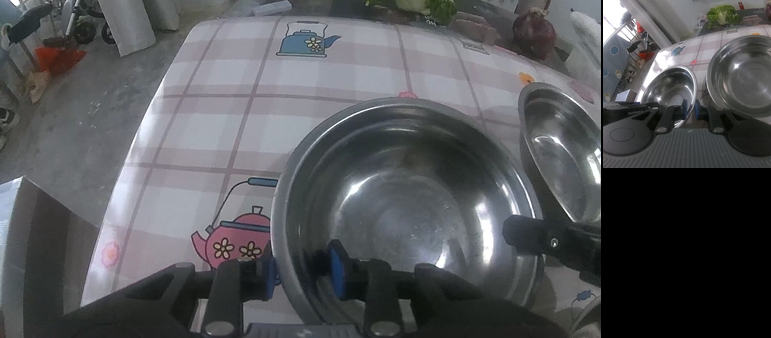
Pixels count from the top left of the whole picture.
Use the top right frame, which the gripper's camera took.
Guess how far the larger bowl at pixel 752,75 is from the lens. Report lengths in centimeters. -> Somewhere near 15.6 cm.
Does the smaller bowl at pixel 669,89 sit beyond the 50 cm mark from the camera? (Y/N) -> N
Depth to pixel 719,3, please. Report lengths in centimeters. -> Looks like 122.2 cm.
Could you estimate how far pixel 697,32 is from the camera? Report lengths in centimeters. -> About 141.5 cm.
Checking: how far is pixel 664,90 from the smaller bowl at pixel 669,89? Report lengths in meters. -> It's about 0.012 m.
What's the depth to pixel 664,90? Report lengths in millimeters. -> Estimated at 211 mm.
